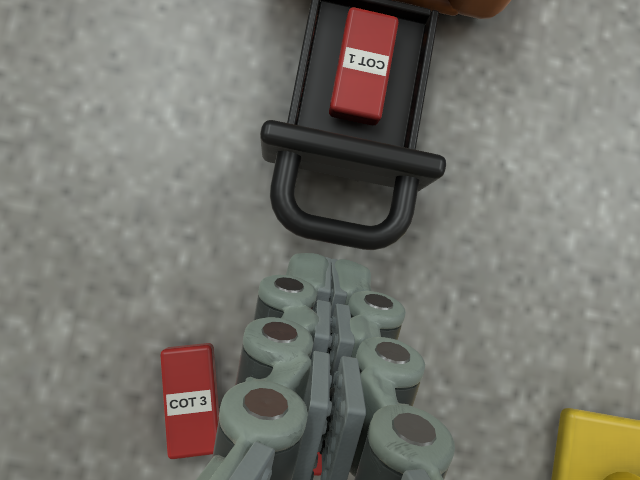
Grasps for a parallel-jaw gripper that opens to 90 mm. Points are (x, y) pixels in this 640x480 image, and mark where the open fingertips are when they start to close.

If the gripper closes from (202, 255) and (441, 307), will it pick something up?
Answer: No

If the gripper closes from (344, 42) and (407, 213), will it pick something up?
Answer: No

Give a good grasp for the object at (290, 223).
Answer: [[321, 279], [349, 128]]

